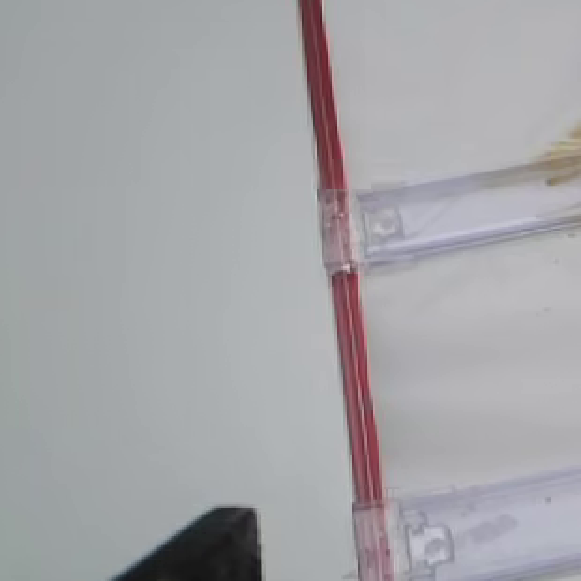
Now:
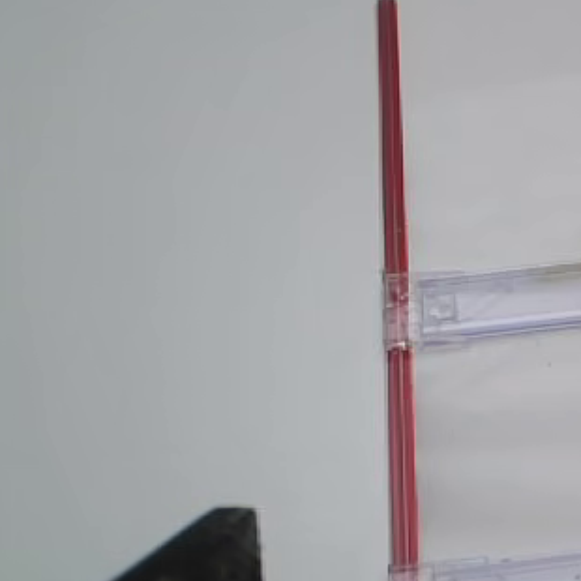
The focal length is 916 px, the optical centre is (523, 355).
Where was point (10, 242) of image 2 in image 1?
out of view
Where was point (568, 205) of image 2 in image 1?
[512, 98]
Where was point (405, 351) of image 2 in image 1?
[350, 274]
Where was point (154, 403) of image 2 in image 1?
[87, 350]
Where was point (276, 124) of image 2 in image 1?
[185, 27]
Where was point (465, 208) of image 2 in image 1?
[402, 110]
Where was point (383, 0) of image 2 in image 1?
out of view
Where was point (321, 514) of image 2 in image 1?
[277, 455]
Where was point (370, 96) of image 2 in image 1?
out of view
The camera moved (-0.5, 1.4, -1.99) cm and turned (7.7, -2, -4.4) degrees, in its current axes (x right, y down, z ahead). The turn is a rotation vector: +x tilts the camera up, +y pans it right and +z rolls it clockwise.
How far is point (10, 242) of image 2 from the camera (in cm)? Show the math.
Match in image 1: out of view, so can't triangulate
Depth ≈ 44.1 cm
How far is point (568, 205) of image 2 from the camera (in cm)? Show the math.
Match in image 1: (512, 98)
Lens distortion: small
Without the rotation = (512, 98) rotated by (-7.7, 2, 4.4) degrees = (558, 228)
Disparity in y = 228 - 205 = 23 px
Pixels from centre = 228 - 355 = -127 px
Depth = (focal length * move down - pixels from centre * move ahead) / disparity = (916 * 1.4 - (-127) * (-1.99)) / 23 = (1282.4 - 252.73) / 23 = 1029.67 / 23 = 44.8 cm
